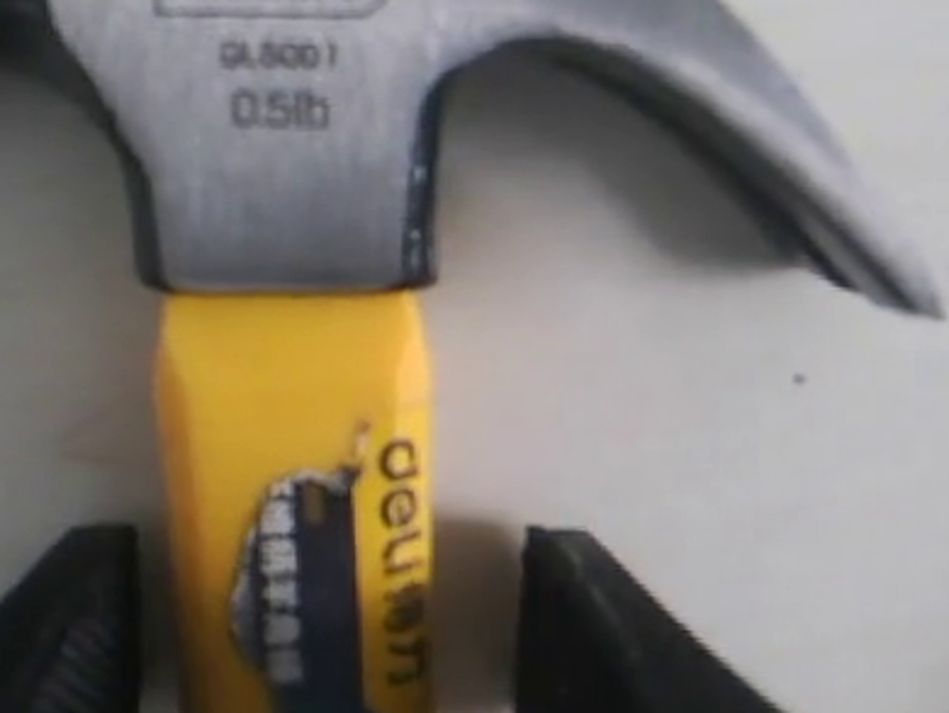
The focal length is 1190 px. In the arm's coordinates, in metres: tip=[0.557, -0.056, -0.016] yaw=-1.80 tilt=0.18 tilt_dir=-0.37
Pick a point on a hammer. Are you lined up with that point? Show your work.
Hammer: at (264, 3)
Going straight down, the gripper lands at: (343, 615)
Gap right in the picture ~ -0.006 m
Gap up in the picture ~ 0.058 m
Picture right, in the arm's axes = (cos(yaw), sin(yaw)) = (cos(-1.80), sin(-1.80)) = (-0.227, -0.974)
Picture up, in the arm's axes = (-sin(yaw), cos(yaw)) = (0.974, -0.227)
Move = gap right * picture right + gap up * picture up = -0.006 * (-0.227, -0.974) + 0.058 * (0.974, -0.227) = (0.058, -0.007) m
New position = tip + move = (0.557, -0.056) + (0.058, -0.007) = (0.615, -0.063) m
Distance to move = sqrt(0.058**2 + (-0.007)**2) = 0.058 m
Lined up (within 0.02 m)? 0.058 >= 0.02, so no
